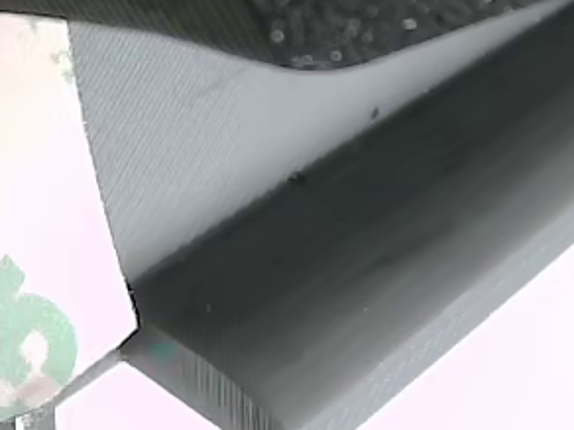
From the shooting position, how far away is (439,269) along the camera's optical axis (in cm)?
12.6

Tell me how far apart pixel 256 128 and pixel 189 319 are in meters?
0.02

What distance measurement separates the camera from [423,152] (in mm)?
138

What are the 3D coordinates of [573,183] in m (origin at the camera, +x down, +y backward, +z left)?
(-0.003, -0.138, -0.030)

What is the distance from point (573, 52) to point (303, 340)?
0.195 ft

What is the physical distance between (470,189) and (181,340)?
0.04 metres

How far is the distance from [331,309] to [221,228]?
0.55 inches

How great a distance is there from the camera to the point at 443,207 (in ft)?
0.43

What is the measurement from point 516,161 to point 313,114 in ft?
0.07

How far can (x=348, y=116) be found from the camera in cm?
13.6

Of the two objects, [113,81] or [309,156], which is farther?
[309,156]

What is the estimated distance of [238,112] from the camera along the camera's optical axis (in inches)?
4.79

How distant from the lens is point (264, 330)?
0.12 meters

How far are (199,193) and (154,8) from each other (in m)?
0.06

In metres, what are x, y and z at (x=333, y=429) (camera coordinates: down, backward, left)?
(0.018, -0.115, -0.004)

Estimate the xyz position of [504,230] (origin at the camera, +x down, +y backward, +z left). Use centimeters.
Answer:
(0.1, -13.1, -2.1)

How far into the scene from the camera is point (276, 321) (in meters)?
0.12

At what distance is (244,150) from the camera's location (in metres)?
0.12

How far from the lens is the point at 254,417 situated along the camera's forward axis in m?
0.11
